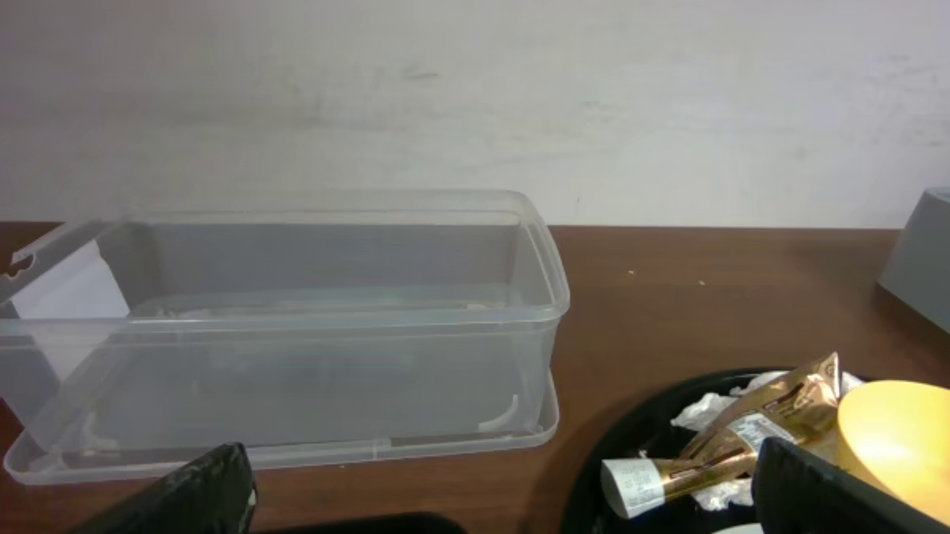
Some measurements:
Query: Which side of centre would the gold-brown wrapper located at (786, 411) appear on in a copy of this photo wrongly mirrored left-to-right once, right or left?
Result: left
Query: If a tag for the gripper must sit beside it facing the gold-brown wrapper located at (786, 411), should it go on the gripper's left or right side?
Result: right
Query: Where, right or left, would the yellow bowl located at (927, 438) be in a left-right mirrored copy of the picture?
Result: left
